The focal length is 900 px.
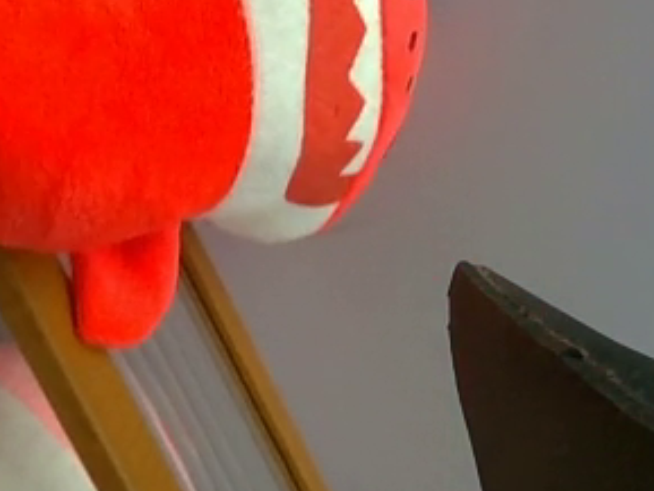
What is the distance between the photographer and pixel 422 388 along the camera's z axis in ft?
1.18

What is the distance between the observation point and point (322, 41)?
0.20m

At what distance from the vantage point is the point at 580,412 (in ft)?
0.33

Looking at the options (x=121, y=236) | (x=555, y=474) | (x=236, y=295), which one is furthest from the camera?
(x=236, y=295)

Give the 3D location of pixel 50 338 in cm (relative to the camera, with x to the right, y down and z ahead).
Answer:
(-6.1, 2.0, 19.3)

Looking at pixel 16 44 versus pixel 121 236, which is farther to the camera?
pixel 121 236

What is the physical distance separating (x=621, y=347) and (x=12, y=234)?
10.9 cm

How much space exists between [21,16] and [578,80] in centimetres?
20.4

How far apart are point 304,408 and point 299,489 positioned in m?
0.07

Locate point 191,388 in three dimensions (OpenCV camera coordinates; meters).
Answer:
(-0.042, 0.043, 0.275)

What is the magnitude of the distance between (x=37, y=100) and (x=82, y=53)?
0.01m

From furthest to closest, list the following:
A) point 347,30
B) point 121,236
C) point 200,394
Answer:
point 200,394, point 347,30, point 121,236

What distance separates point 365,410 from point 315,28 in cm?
20.3

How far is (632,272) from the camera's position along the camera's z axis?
0.33 metres

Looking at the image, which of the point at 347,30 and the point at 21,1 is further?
the point at 347,30

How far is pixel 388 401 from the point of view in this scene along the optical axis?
36.4 centimetres

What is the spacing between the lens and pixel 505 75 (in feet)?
0.99

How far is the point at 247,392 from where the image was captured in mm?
290

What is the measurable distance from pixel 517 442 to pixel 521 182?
0.21 meters

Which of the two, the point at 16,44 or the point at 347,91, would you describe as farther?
the point at 347,91

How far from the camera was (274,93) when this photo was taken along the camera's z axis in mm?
195

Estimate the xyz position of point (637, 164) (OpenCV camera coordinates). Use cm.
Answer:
(10.3, -2.8, 31.2)

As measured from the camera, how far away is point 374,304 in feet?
1.13
